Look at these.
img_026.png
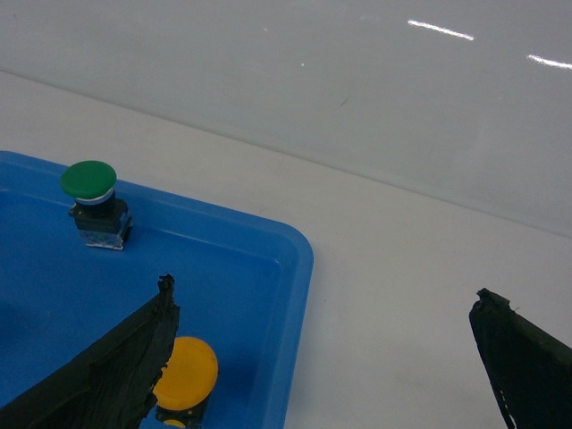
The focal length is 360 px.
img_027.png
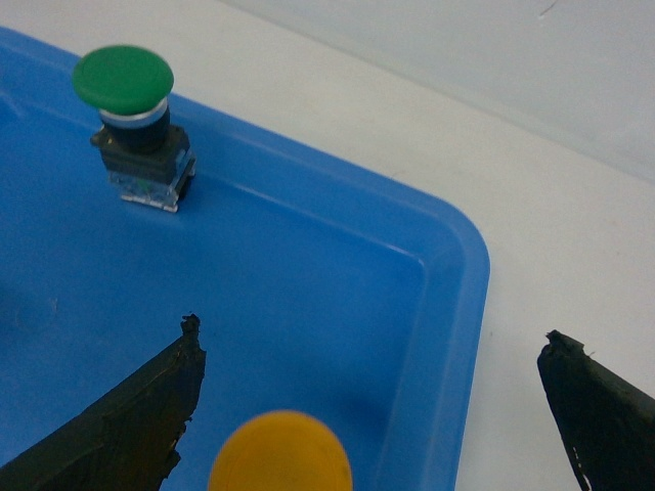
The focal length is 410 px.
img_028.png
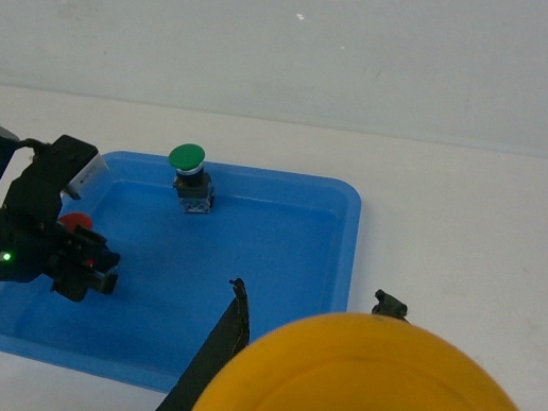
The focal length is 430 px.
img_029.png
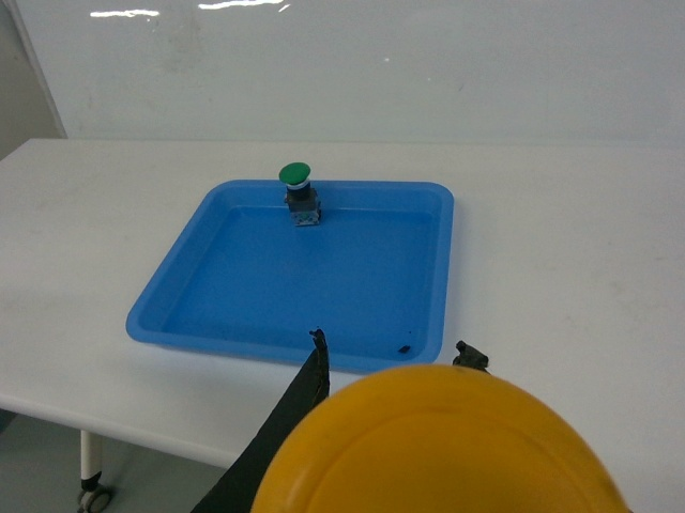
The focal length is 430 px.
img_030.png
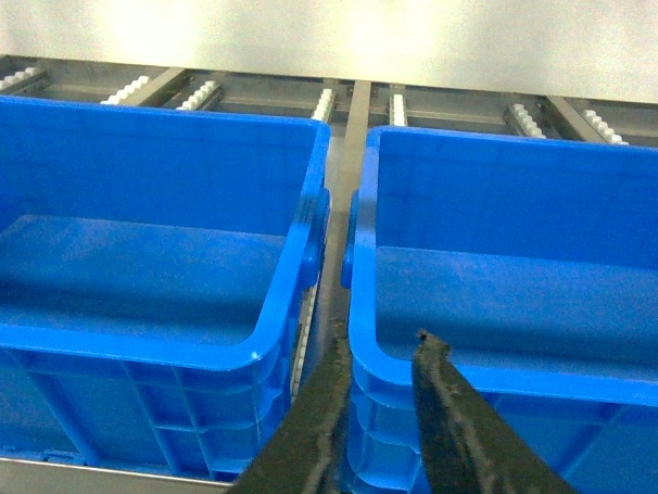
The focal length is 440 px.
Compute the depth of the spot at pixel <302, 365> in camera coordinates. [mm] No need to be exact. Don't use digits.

Three hundred ninety-two millimetres

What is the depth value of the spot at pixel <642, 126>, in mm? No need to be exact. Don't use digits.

One thousand thirty-three millimetres

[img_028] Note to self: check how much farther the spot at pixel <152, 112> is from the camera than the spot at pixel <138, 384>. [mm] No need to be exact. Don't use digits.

Three hundred thirteen millimetres

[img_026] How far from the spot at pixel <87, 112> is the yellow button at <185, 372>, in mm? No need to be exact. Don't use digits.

Three hundred seventy-four millimetres

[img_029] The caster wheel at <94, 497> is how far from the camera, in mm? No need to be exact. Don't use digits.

One thousand forty-nine millimetres

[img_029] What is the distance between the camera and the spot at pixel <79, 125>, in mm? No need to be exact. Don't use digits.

Eight hundred forty-six millimetres

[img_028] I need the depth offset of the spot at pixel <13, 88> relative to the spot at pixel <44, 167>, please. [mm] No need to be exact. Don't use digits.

Three hundred seventy-five millimetres

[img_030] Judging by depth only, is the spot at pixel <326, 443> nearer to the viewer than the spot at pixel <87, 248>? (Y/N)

Y

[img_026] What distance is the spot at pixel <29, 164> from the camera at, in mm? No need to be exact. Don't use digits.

Three hundred twenty-one millimetres

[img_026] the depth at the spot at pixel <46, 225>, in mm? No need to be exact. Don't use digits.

Three hundred sixteen millimetres

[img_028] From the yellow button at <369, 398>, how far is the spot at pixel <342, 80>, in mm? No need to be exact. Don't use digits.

Five hundred fifty-five millimetres

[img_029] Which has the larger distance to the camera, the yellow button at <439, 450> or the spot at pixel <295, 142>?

The spot at pixel <295, 142>

